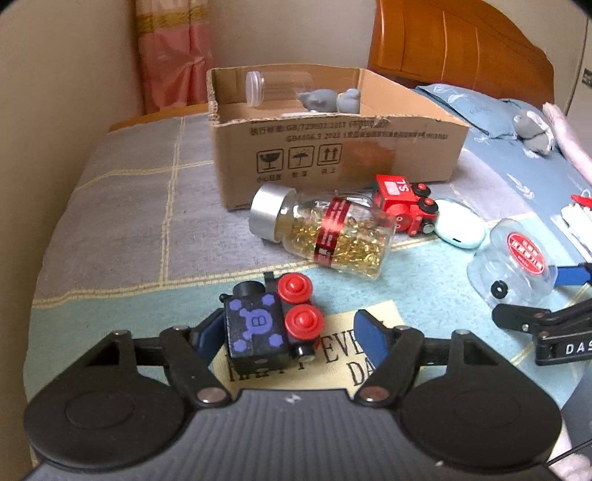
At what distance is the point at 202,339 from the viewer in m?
0.102

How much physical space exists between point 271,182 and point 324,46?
3.724 ft

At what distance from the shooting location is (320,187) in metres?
0.228

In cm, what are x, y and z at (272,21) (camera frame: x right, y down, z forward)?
(-8.2, -91.9, 83.3)

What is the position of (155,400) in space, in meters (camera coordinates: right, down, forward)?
(-0.033, 0.037, 0.053)

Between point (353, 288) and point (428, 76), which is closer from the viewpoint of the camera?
point (353, 288)

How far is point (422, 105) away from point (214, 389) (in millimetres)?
351

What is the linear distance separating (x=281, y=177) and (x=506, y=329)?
215 millimetres

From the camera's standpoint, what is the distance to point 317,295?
176 millimetres

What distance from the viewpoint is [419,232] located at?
22.1cm

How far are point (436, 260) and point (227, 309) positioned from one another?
164mm

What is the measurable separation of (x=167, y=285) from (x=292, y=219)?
95 mm

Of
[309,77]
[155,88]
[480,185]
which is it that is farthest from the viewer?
[155,88]

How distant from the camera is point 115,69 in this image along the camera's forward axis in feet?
1.479

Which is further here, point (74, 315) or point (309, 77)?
point (309, 77)

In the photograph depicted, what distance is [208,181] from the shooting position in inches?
9.81

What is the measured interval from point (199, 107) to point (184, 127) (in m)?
0.082

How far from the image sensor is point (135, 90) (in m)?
0.626

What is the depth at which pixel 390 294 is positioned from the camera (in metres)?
0.178

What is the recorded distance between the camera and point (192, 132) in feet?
1.042

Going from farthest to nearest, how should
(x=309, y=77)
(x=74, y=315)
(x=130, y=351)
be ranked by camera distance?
1. (x=309, y=77)
2. (x=74, y=315)
3. (x=130, y=351)

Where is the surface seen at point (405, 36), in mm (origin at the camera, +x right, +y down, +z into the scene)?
(469, -884, 821)

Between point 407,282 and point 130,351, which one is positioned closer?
point 130,351
